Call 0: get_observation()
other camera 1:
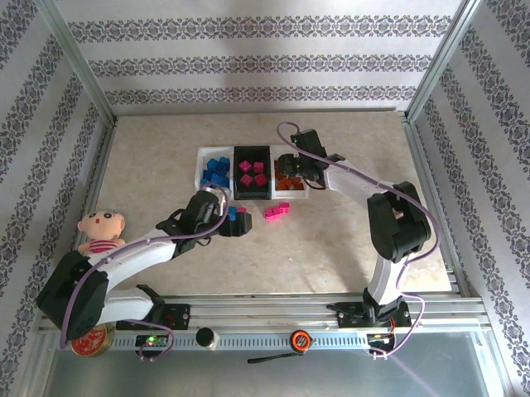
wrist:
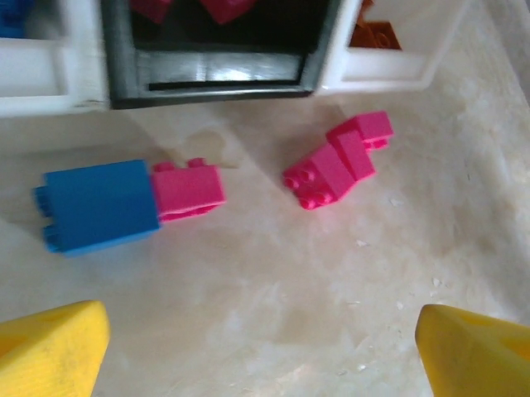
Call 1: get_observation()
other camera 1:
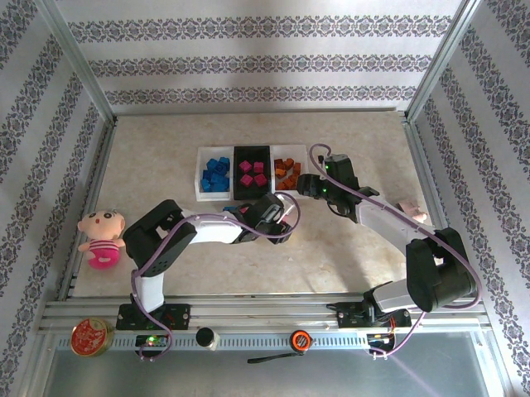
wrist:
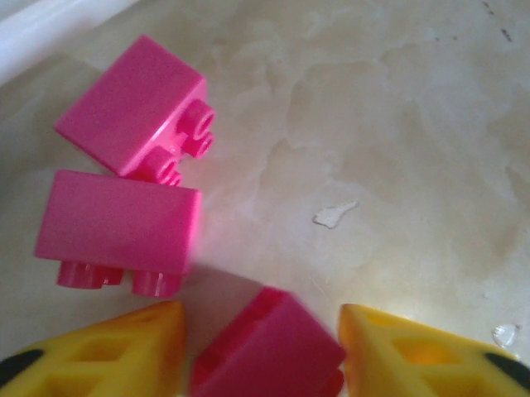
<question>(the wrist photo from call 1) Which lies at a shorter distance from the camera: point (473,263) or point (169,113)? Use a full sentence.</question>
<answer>The nearer to the camera, of point (473,263) and point (169,113), is point (169,113).</answer>
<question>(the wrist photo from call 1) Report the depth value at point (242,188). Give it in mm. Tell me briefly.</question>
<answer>The camera depth at point (242,188) is 107mm.</answer>
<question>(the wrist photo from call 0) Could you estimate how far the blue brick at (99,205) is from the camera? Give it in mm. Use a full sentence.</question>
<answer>In camera coordinates, the blue brick at (99,205) has a depth of 129mm.</answer>
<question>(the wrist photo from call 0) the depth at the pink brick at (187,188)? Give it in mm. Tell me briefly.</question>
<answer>The pink brick at (187,188) sits 148mm from the camera.</answer>
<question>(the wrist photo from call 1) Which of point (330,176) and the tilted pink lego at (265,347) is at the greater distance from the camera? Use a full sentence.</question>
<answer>When point (330,176) and the tilted pink lego at (265,347) are compared by camera distance, the farther is point (330,176).</answer>
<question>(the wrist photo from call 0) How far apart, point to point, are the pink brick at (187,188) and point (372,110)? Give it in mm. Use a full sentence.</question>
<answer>The real-world distance between the pink brick at (187,188) and point (372,110) is approximately 190mm.</answer>
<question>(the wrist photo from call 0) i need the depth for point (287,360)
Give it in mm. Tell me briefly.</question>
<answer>In camera coordinates, point (287,360) has a depth of 185mm.</answer>
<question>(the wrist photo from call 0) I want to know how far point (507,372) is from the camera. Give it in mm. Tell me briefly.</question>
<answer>Point (507,372) sits 62mm from the camera.</answer>
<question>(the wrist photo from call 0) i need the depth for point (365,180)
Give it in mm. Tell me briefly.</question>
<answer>From the lens, point (365,180) is about 247mm away.</answer>
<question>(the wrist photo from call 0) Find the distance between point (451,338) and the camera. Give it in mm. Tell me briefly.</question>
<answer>The camera is separated from point (451,338) by 78mm.</answer>
